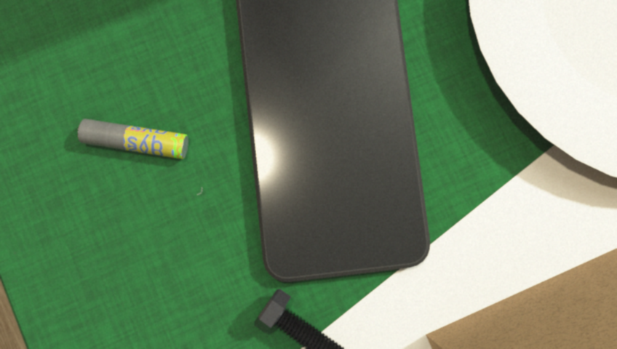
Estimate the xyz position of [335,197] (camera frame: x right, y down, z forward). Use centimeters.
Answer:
(1.1, 1.0, 22.7)

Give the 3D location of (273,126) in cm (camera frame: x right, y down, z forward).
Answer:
(-1.5, -2.0, 23.0)

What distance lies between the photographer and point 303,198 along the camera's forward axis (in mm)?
227

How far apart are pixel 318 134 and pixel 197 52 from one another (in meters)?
0.066

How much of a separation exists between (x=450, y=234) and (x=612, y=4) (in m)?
0.125

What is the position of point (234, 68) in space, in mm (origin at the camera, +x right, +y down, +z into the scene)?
(-33, -47, 241)

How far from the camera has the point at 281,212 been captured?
227mm

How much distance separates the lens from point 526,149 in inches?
9.42

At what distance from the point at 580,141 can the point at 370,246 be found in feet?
0.315

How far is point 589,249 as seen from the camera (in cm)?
23.5

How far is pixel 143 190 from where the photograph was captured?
0.235 m

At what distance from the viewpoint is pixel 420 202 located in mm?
228

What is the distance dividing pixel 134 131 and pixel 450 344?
15.1cm

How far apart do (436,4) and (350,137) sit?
0.074 m

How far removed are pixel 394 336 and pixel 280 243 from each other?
0.204 ft

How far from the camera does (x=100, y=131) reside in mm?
227

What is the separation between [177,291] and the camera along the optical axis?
0.758ft

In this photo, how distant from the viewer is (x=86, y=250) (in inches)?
9.15
